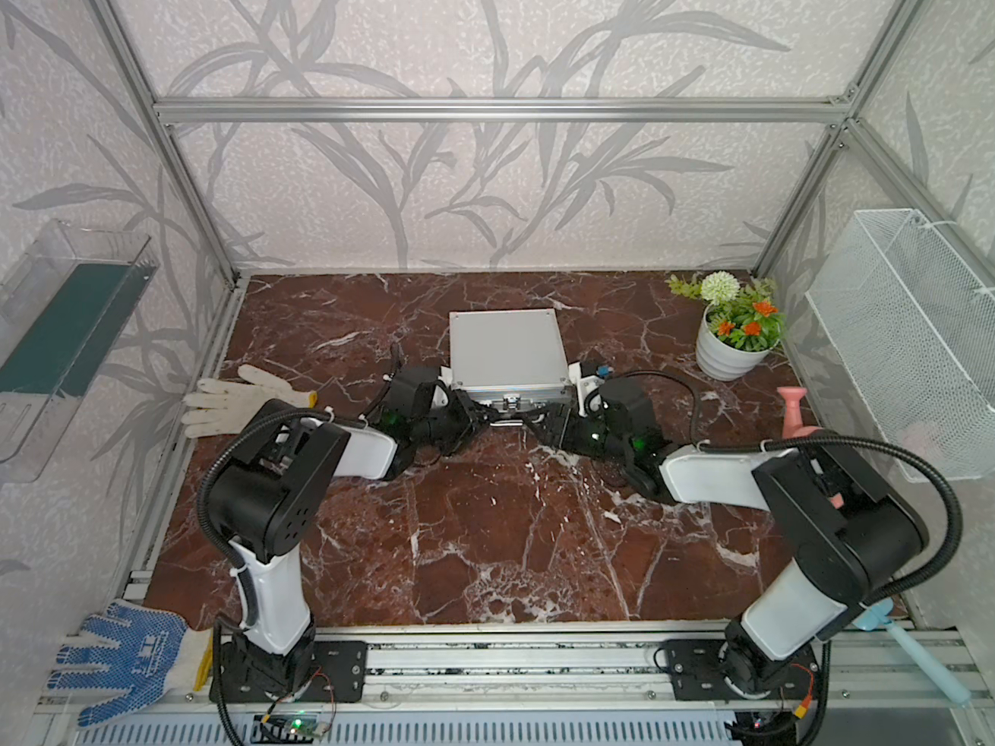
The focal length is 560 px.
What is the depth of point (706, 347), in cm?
100.2
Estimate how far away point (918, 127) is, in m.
0.847
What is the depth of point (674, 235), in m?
1.216
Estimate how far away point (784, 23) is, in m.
0.877
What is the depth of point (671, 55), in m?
0.918
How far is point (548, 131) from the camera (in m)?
1.020
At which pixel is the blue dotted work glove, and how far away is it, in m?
(137, 653), 0.765 m
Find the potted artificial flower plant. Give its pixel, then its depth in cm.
(740, 324), 94.6 cm
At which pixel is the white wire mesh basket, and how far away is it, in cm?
(970, 404), 61.9 cm
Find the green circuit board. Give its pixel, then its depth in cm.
(306, 725), 71.2 cm
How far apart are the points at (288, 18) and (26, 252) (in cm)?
50.0
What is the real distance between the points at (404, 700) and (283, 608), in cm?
26.1
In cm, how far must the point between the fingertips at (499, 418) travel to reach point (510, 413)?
3.8
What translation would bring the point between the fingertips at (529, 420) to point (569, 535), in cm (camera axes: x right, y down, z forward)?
5.7, 17.0, -4.9
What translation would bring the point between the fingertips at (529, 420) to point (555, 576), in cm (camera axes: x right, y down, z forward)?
3.0, 21.8, -8.8
